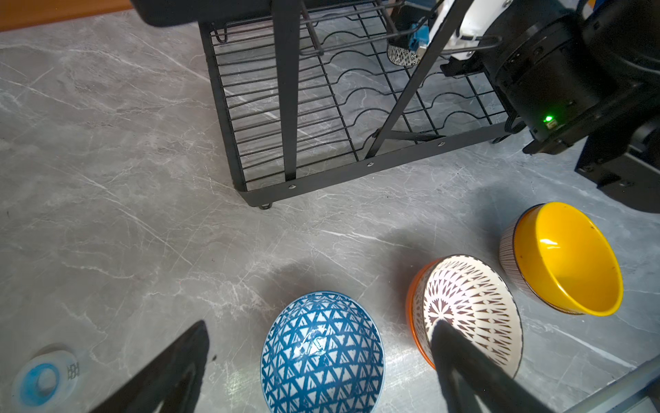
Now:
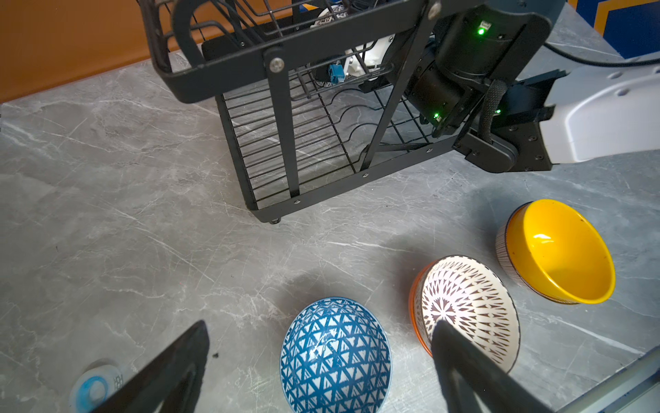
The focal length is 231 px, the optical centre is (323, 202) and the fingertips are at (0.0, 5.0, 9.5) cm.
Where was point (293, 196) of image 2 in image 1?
[288, 180]
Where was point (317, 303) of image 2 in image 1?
[307, 296]
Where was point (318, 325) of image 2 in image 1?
[305, 319]
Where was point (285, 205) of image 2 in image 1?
[278, 188]
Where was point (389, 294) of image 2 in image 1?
[384, 291]
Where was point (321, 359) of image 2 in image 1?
[307, 357]
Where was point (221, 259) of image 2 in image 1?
[201, 241]
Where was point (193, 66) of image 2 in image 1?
out of view
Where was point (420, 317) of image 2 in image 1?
[420, 319]
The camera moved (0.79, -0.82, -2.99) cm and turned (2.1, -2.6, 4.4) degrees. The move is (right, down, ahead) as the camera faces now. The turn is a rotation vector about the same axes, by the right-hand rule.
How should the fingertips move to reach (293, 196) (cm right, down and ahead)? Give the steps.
Same point in image 1: (288, 180)
Lens distortion: small, but non-square pixels can throw off triangulation
Depth by eye: about 28.3 cm
Right of the camera = (x - centre x) * depth / focal length = (293 - 323) * 28.3 / 231 = -3.7 cm
Down from the camera = (y - centre y) * depth / focal length = (196 - 202) * 28.3 / 231 = -0.7 cm
Offset = (right, down, depth) - fingertips = (-3.7, -0.7, 28.3) - (0.0, 5.0, 9.5) = (-3.7, -5.7, 18.8) cm
If I closed now, would that point be between the fingertips? no
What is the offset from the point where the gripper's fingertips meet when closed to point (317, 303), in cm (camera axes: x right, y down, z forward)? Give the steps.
Same point in image 1: (307, 296)
Lens distortion: small
Without the rotation = (307, 296) rotated by (-2.1, 2.6, -4.4) degrees = (325, 306)
Shift in x = 325 - 317 = 8 px, too small to triangulate
Depth by eye: about 25.4 cm
Right of the camera: about -0.6 cm
Down from the camera: about 10.3 cm
Offset = (right, down, depth) - fingertips = (-0.6, 10.3, 25.4) - (0.0, 5.0, 9.5) = (-0.6, 5.3, 15.9) cm
If I closed now, would that point be between the fingertips? no
